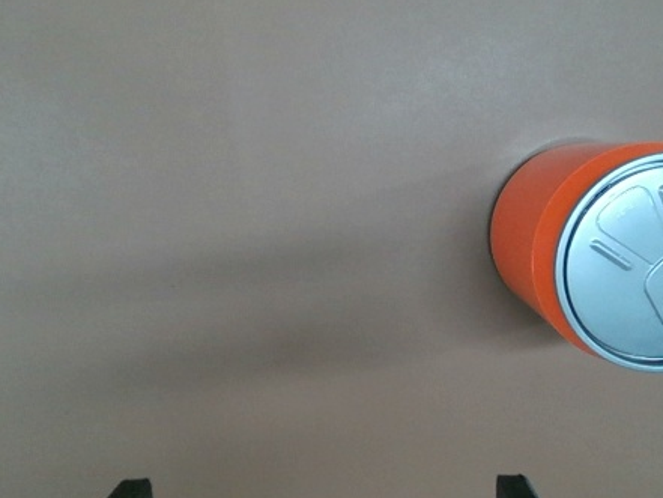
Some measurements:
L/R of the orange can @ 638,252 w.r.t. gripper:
right
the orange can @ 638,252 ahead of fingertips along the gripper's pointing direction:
27.4 centimeters
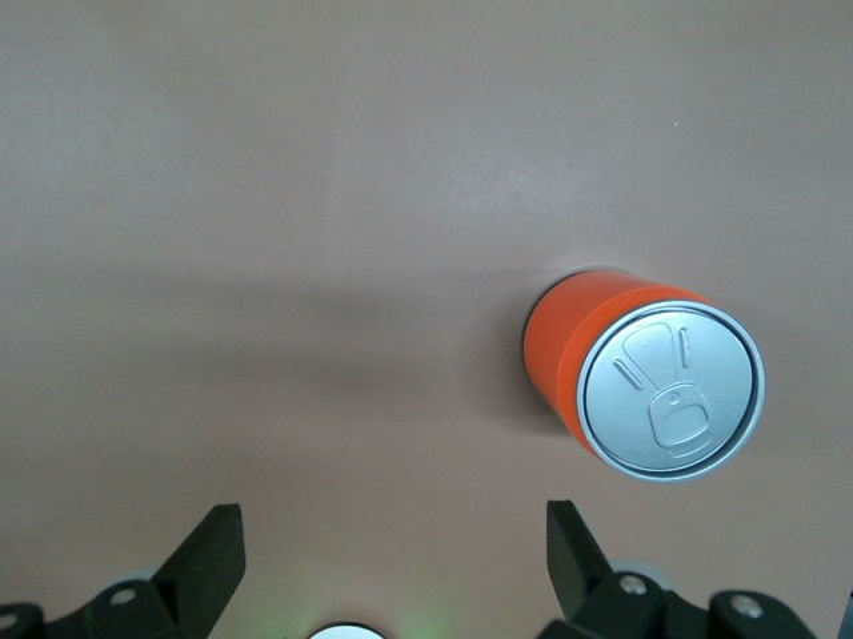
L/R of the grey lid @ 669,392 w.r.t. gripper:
right
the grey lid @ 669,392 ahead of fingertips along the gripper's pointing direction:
28.5 centimeters
